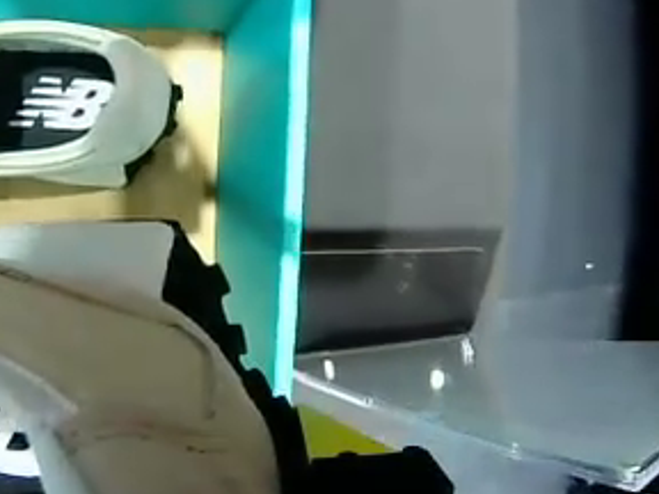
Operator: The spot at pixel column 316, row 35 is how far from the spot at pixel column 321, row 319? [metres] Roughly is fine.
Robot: 0.22 m
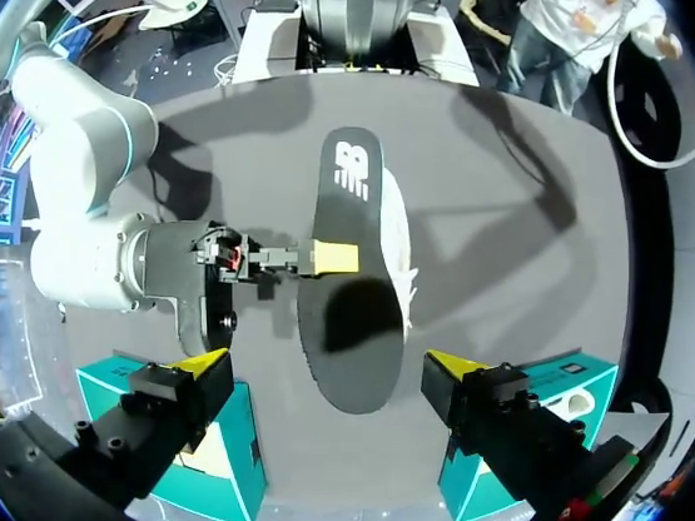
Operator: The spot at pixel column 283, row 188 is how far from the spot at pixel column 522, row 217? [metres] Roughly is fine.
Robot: 0.47 m
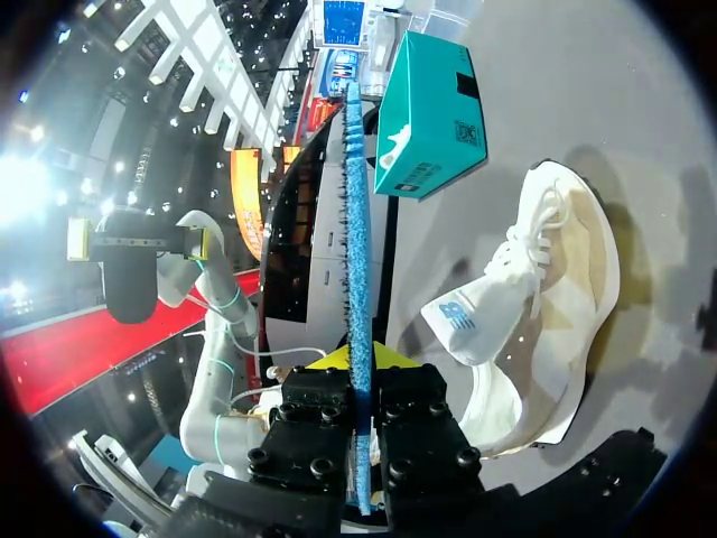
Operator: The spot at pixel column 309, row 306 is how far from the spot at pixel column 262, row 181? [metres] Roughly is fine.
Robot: 4.75 m
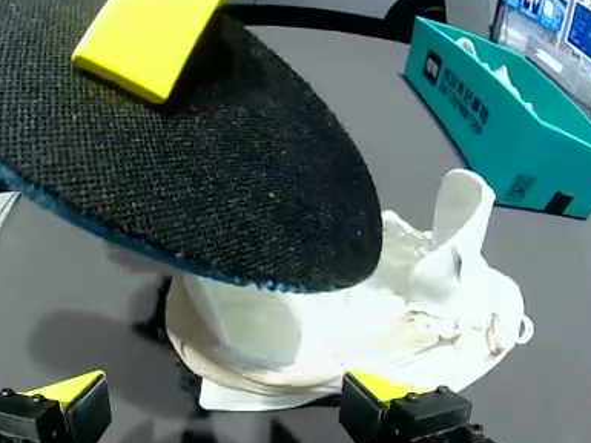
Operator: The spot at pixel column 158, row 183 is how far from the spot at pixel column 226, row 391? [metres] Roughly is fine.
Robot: 0.18 m
